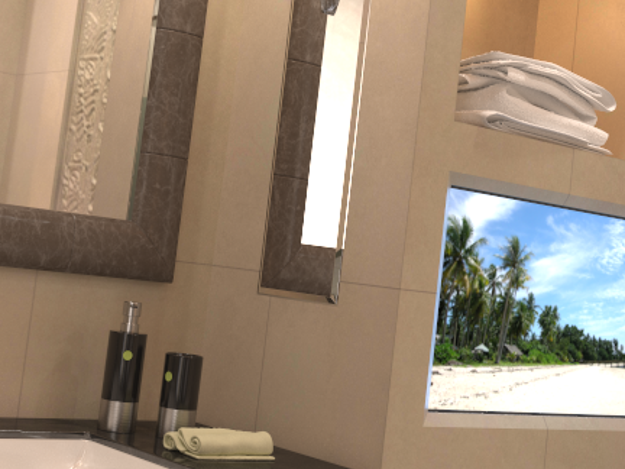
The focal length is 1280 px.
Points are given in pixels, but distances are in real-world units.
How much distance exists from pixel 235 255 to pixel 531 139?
1.85 ft

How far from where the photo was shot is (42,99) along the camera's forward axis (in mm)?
2094

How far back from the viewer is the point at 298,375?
2139 millimetres

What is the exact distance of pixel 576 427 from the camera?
7.45 feet

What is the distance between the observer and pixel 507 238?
2.16 m

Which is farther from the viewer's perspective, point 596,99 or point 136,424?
point 596,99

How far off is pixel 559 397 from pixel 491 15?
82 cm

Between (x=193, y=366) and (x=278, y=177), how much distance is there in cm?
37

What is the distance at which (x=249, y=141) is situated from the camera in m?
2.31

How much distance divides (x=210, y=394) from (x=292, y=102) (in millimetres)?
545

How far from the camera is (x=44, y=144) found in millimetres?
2101

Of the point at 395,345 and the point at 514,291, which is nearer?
the point at 395,345

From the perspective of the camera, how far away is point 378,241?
2028mm

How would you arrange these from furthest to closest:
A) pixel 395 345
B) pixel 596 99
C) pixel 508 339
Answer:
pixel 596 99 → pixel 508 339 → pixel 395 345

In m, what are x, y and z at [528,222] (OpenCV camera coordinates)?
(0.37, -0.02, 2.19)

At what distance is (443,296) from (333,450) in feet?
0.98

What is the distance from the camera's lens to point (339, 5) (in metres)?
2.15

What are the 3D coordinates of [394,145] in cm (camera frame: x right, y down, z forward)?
(13, -14, 202)

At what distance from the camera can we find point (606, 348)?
235 cm

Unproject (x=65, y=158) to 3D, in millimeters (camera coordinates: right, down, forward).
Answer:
(-412, -127, 2129)

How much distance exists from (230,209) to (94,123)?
31 cm

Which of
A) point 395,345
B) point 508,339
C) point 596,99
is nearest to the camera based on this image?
point 395,345

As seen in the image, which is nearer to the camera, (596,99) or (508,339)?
(508,339)
